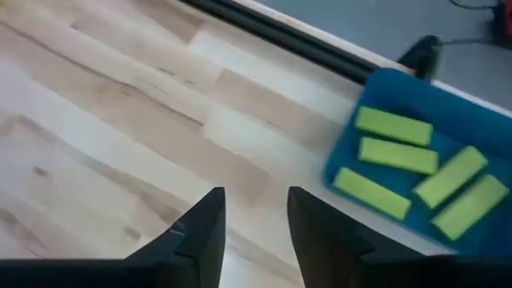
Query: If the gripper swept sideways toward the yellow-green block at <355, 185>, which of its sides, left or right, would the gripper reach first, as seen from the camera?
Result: left
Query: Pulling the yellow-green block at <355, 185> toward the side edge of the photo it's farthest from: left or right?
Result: left
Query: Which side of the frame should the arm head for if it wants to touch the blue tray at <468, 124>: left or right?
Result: right
